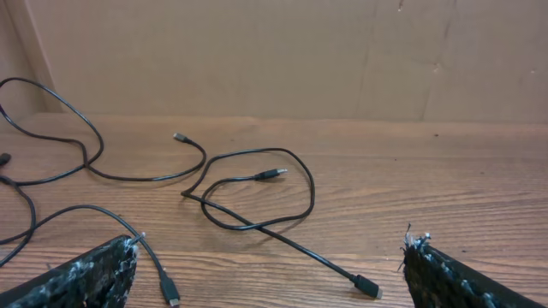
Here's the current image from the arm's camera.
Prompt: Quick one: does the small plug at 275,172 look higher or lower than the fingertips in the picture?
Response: higher

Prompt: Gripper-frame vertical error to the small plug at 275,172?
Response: 0.136 metres down

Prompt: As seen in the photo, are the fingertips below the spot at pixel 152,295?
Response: no

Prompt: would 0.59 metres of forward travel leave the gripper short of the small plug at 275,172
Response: no

